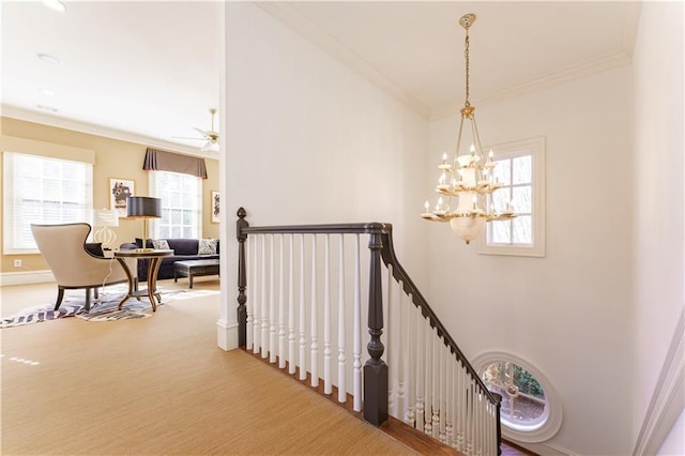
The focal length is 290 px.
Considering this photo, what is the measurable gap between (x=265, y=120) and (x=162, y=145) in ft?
18.2

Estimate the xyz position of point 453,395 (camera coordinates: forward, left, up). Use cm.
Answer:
(213, -81, -122)

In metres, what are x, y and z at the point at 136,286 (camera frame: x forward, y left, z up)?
(3.68, 2.60, -0.74)

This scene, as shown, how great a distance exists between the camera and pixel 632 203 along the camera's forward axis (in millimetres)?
3117

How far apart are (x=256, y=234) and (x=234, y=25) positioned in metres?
1.62

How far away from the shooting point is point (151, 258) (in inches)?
132

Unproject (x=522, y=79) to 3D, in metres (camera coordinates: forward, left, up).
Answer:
(3.73, -2.31, 1.90)

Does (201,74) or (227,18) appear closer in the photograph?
(227,18)

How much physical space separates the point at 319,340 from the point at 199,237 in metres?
5.63

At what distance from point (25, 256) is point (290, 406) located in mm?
6390

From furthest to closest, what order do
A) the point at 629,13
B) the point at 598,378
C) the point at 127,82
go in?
1. the point at 127,82
2. the point at 598,378
3. the point at 629,13

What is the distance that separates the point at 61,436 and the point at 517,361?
4.47 meters

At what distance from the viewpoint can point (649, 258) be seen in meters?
2.21

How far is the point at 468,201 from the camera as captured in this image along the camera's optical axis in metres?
2.52

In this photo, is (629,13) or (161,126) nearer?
(629,13)

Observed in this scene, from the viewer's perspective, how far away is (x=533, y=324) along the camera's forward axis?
148 inches

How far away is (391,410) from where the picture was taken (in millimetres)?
1554

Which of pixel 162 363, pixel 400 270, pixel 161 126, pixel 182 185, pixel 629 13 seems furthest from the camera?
pixel 182 185

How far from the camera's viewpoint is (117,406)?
1448 mm

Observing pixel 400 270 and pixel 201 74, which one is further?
pixel 201 74

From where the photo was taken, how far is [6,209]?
4.88m

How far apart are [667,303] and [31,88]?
285 inches

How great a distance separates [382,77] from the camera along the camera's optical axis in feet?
11.9
